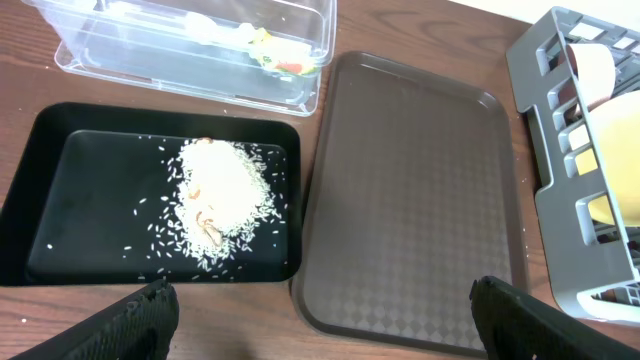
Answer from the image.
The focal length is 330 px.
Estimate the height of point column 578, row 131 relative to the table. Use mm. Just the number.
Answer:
81
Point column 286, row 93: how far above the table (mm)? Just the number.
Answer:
21
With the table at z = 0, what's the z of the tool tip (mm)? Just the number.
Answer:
270
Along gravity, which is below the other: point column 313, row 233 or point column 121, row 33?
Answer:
point column 313, row 233
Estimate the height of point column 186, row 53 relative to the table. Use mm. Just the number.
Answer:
65
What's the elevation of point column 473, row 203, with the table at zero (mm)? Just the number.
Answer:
0
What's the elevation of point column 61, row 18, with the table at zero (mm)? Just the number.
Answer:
72
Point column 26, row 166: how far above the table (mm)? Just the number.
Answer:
32
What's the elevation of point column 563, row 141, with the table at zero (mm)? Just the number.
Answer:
60
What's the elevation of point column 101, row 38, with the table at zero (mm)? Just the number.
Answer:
56
